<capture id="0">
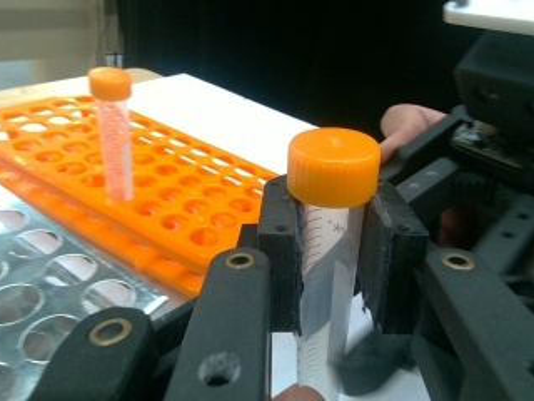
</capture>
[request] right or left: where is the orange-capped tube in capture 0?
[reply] Left.
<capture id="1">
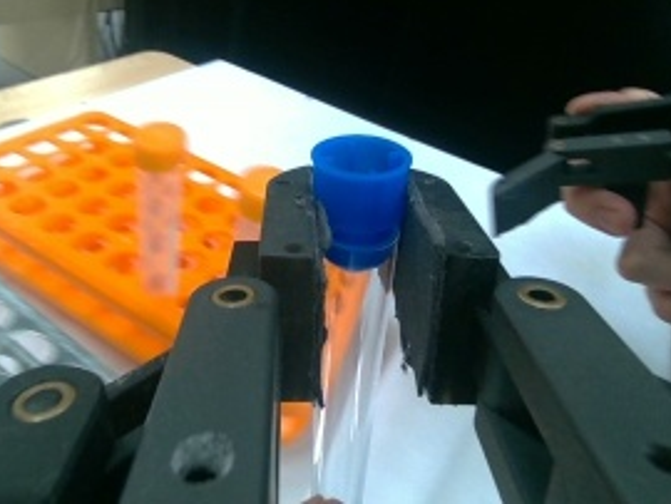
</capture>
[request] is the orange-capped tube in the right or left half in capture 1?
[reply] Left.
